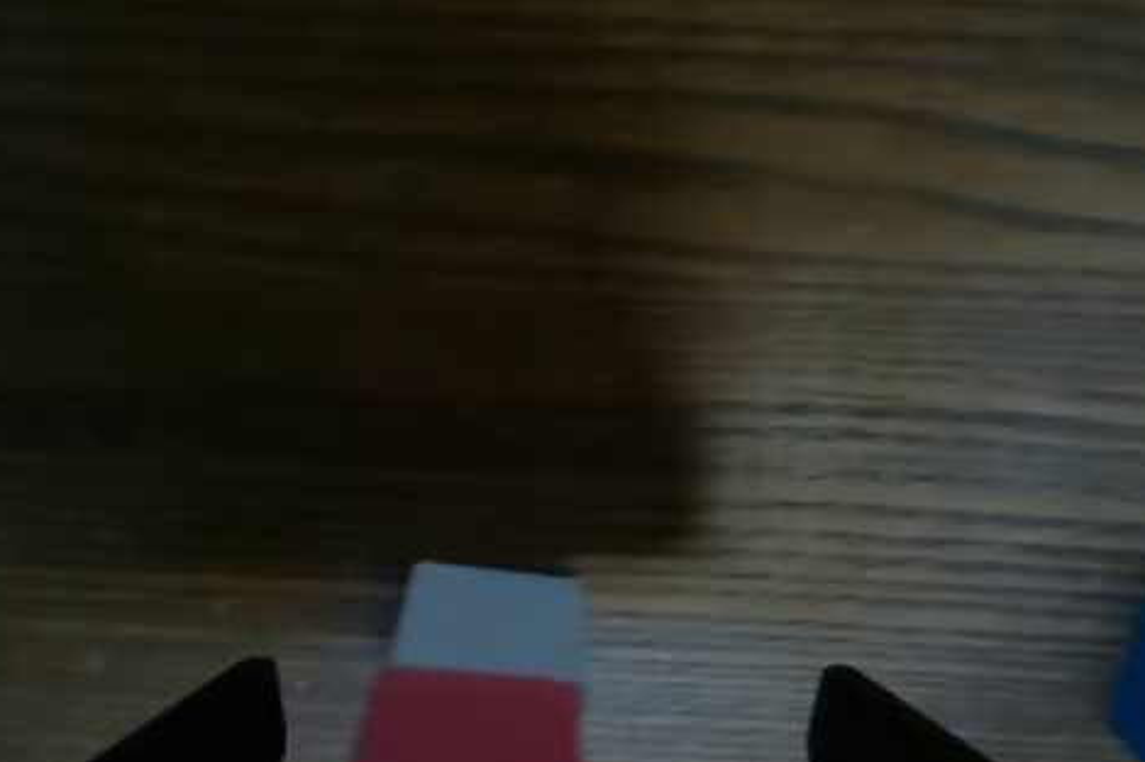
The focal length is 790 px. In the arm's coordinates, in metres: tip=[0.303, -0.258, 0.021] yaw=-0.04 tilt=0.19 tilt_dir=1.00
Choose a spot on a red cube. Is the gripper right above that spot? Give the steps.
Red cube: pixel (465, 760)
Going straight down, the gripper lands at: (538, 712)
Offset right in the picture ~ -0.009 m
Offset up in the picture ~ 0.002 m
Picture right, in the arm's axes = (cos(yaw), sin(yaw)) = (cos(-0.04), sin(-0.04)) = (0.999, -0.040)
Picture up, in the arm's axes = (-sin(yaw), cos(yaw)) = (0.040, 0.999)
Move = offset right * picture right + offset up * picture up = -0.009 * (0.999, -0.040) + 0.002 * (0.040, 0.999) = (-0.009, 0.002) m
Target = tip + move = (0.303, -0.258) + (-0.009, 0.002) = (0.294, -0.256) m
Length of the move = sqrt((-0.009)**2 + 0.002**2) = 0.009 m
Lined up (within 0.02 m)? 0.009 < 0.02, so yes
